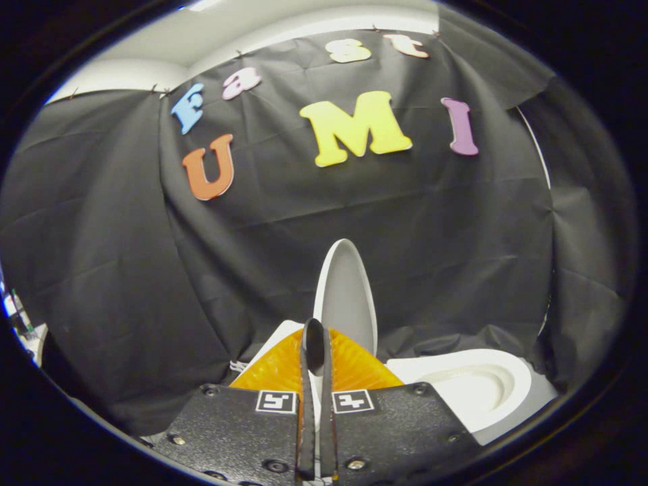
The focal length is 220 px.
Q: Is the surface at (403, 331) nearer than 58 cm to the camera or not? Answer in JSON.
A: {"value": false}
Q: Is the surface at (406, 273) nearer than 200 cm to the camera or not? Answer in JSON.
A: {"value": true}
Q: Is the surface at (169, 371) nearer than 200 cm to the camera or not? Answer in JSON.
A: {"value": true}
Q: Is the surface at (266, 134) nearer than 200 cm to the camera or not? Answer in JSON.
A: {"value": true}
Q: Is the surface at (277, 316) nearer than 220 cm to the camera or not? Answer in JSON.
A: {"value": true}
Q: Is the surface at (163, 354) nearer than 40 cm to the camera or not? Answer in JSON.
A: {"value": false}
